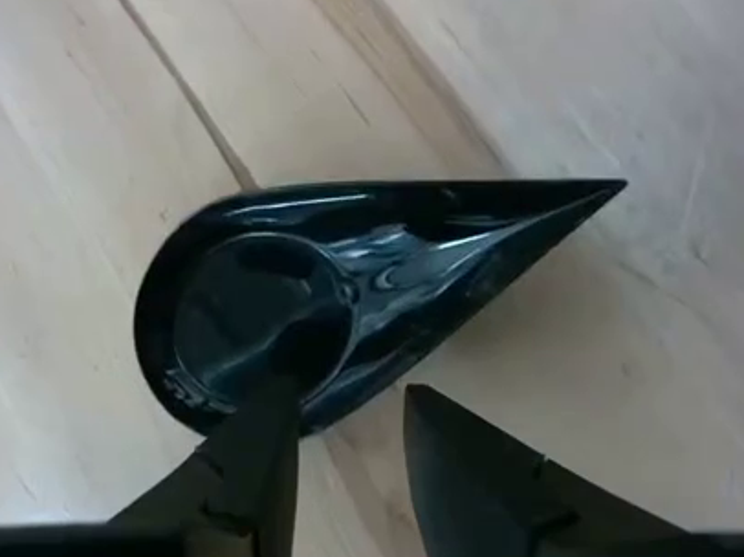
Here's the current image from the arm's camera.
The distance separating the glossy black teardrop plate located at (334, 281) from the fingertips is 0.024 m.
